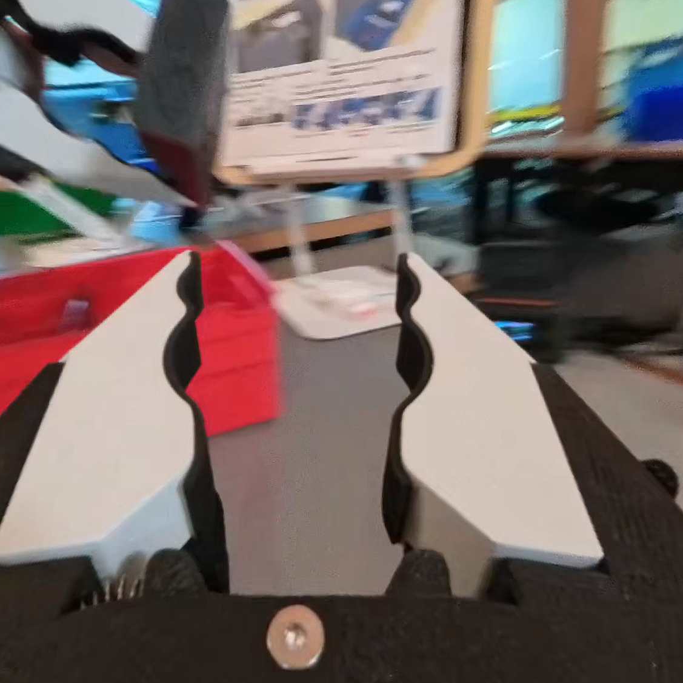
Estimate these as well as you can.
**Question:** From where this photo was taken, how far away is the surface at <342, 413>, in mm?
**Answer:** 379 millimeters

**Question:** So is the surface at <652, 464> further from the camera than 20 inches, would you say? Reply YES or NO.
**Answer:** NO

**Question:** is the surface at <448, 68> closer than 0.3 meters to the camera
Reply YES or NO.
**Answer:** NO

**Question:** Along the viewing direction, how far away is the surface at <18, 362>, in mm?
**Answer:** 271 millimeters

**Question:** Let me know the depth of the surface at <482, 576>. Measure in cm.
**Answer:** 7.0 centimeters

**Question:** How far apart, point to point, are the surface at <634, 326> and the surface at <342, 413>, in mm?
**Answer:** 295 millimeters

